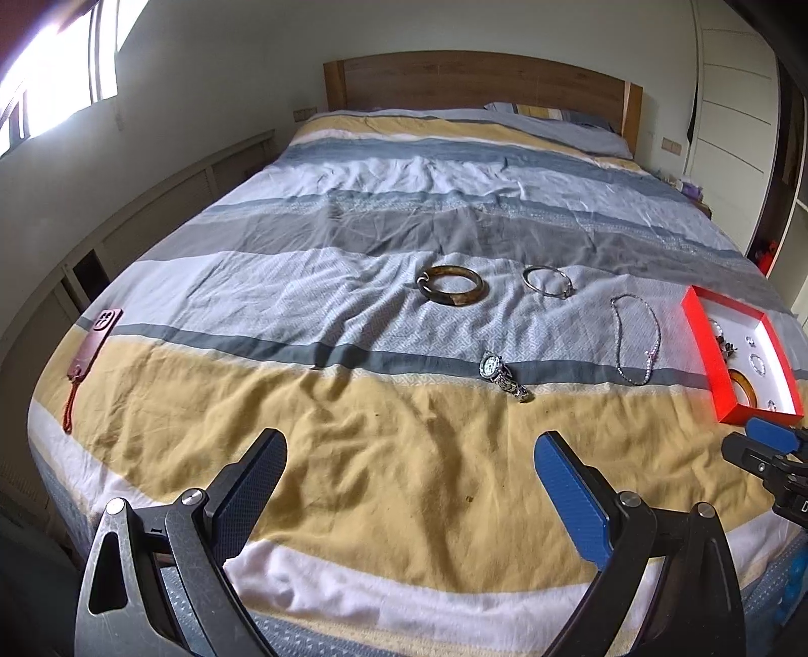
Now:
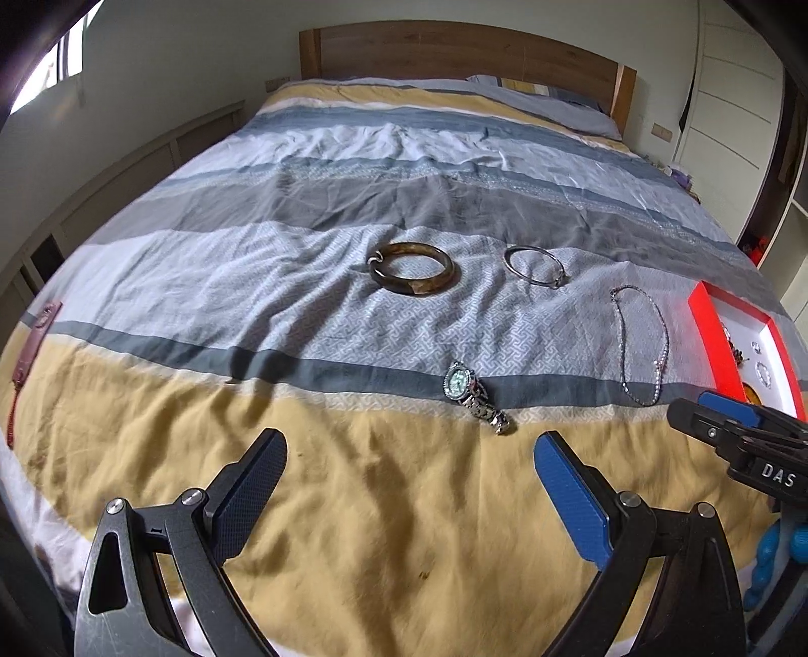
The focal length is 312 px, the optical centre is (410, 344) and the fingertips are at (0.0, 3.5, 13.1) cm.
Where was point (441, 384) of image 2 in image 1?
[477, 367]
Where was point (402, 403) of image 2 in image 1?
[450, 380]
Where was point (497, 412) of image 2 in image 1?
[519, 386]
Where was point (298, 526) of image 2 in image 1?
[376, 464]
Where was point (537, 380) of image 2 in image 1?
[548, 364]
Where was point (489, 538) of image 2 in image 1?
[516, 471]
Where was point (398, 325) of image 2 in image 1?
[444, 327]
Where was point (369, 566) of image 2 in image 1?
[431, 487]
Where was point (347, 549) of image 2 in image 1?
[415, 475]
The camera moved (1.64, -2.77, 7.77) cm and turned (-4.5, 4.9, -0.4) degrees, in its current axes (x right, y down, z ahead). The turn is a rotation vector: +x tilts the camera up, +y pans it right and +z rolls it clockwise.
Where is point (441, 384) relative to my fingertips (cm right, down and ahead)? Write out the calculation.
Same point in image 1: (477, 367)
Lens distortion: small
Corrected for the turn = (477, 367) rotated by (4.5, -4.9, 0.4) degrees = (449, 343)
Disparity in y = 343 - 384 = -41 px
Pixels from centre = 343 - 344 = -1 px
Depth = (focal length · move down - pixels from centre · move ahead) / disparity = (312 · (-2.77) - (-1) · 7.77) / (-41) = (-864.24 - (-7.77)) / (-41) = -856.47 / (-41) = 20.9 cm
Right of the camera = (x - centre x) · depth / focal length = (441 - 410) · 20.9 / 312 = 2.1 cm
Down from the camera = (y - centre y) · depth / focal length = (384 - 344) · 20.9 / 312 = 2.7 cm
Offset = (right, down, depth) - fingertips = (2.1, 2.7, 20.9) - (0.0, 3.5, 13.1) = (2.1, -0.8, 7.8) cm
Between the fingers? no
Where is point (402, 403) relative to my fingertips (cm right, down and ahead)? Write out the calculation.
Same point in image 1: (450, 380)
Lens distortion: small
Corrected for the turn = (450, 380) rotated by (4.5, -4.9, 0.4) degrees = (423, 355)
Disparity in y = 355 - 403 = -48 px
Pixels from centre = 355 - 344 = 11 px
Depth = (focal length · move down - pixels from centre · move ahead) / disparity = (312 · (-2.77) - 11 · 7.77) / (-48) = (-864.24 - 85.47) / (-48) = -949.71 / (-48) = 19.8 cm
Right of the camera = (x - centre x) · depth / focal length = (402 - 410) · 19.8 / 312 = -0.5 cm
Down from the camera = (y - centre y) · depth / focal length = (403 - 344) · 19.8 / 312 = 3.7 cm
Offset = (right, down, depth) - fingertips = (-0.5, 3.7, 19.8) - (0.0, 3.5, 13.1) = (-0.5, 0.2, 6.7) cm
Between the fingers? no
